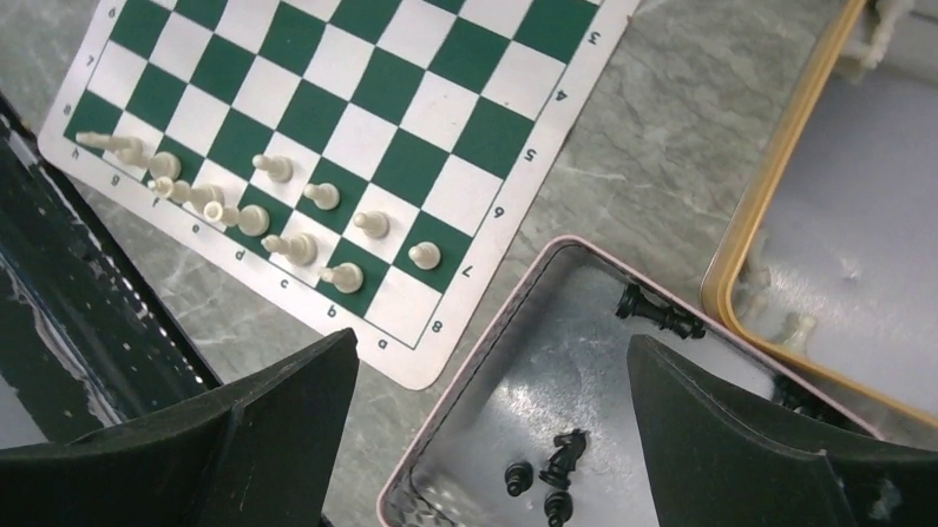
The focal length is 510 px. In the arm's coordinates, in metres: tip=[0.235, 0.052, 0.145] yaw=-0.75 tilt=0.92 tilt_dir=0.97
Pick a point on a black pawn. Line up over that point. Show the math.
Black pawn: pixel (557, 506)
Where the gripper would land: (548, 323)
Gap right in the picture ≈ 0.005 m
Gap up in the picture ≈ -0.096 m
Picture right, in the arm's axes = (cos(yaw), sin(yaw)) = (cos(-0.75), sin(-0.75)) = (0.732, -0.682)
Picture up, in the arm's axes = (-sin(yaw), cos(yaw)) = (0.682, 0.732)
Move = gap right × picture right + gap up × picture up = 0.005 × (0.732, -0.682) + (-0.096) × (0.682, 0.732) = (-0.062, -0.074) m
Target = tip + move = (0.235, 0.052) + (-0.062, -0.074) = (0.173, -0.022) m
Length of the move = √((-0.062)² + (-0.074)²) = 0.097 m
Lined up already (within 0.02 m)? 0.097 ≥ 0.02, so no
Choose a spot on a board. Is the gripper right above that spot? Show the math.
Board: pixel (414, 97)
Where the gripper would land: (548, 323)
Gap right in the picture ≈ -0.079 m
Gap up in the picture ≈ 0.133 m
Picture right, in the arm's axes = (cos(yaw), sin(yaw)) = (cos(-0.75), sin(-0.75)) = (0.732, -0.682)
Picture up, in the arm's axes = (-sin(yaw), cos(yaw)) = (0.682, 0.732)
Move = gap right × picture right + gap up × picture up = -0.079 × (0.732, -0.682) + 0.133 × (0.682, 0.732) = (0.033, 0.151) m
Target = tip + move = (0.235, 0.052) + (0.033, 0.151) = (0.268, 0.203) m
Length of the move = √(0.033² + 0.151²) = 0.155 m
Lined up (within 0.02 m)? 0.155 ≥ 0.02, so no
